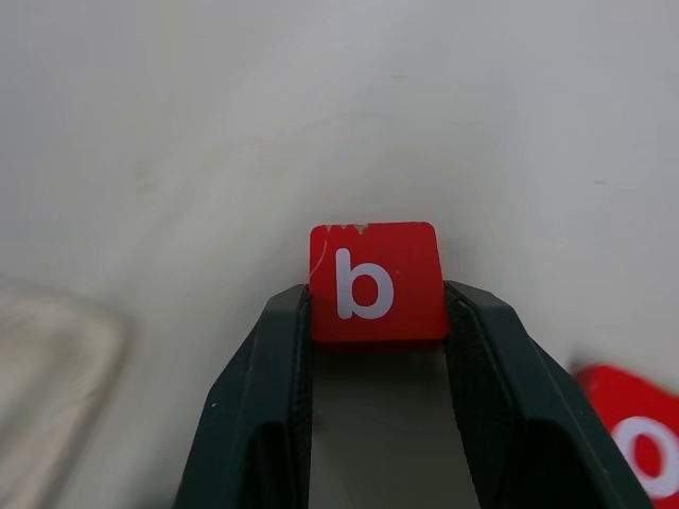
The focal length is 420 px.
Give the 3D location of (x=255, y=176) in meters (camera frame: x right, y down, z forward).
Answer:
(-0.024, -0.023, 0.126)

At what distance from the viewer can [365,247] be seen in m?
0.097

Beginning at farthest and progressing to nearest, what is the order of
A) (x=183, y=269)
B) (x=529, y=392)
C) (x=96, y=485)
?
1. (x=183, y=269)
2. (x=96, y=485)
3. (x=529, y=392)

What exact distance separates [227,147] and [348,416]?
8.8 centimetres

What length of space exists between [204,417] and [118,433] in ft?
0.139

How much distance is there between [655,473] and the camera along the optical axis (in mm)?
82

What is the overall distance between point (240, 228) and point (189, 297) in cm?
2.4

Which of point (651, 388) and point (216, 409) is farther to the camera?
point (651, 388)

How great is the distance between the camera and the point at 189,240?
0.379 feet

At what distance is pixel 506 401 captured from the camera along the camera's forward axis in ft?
0.201

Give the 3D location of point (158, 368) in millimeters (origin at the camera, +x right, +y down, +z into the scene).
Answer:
(-41, 27, 97)

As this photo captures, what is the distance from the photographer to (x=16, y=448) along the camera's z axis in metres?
0.087

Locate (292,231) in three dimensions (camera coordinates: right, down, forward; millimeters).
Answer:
(-12, -6, 117)

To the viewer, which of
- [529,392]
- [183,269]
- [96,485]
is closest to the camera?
[529,392]

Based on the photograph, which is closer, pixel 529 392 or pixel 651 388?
pixel 529 392

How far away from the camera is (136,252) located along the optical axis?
0.113 m

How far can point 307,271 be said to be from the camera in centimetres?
11.2

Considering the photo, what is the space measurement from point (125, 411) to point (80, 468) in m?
0.013

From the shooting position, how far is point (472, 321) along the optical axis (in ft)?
0.249

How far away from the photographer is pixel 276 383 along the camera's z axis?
63 mm
